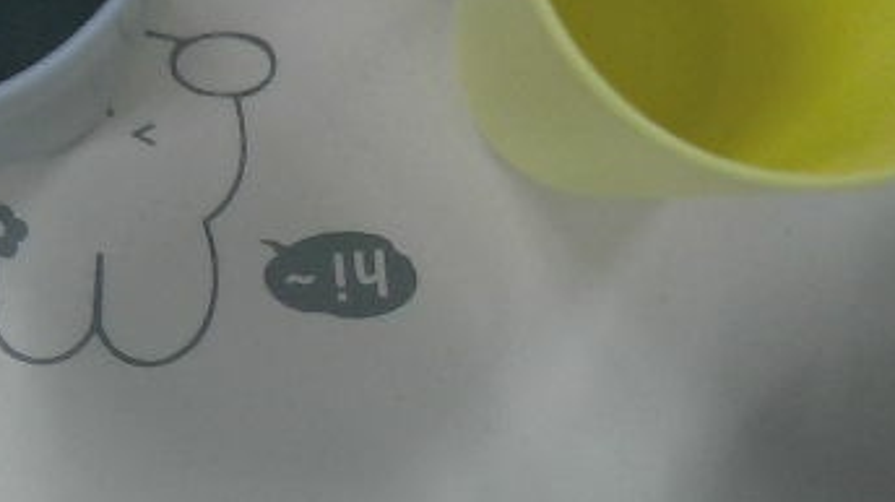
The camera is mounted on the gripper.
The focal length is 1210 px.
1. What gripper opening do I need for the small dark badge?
around 15 millimeters
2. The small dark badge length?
around 28 millimeters
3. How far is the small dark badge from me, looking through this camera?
around 225 millimeters
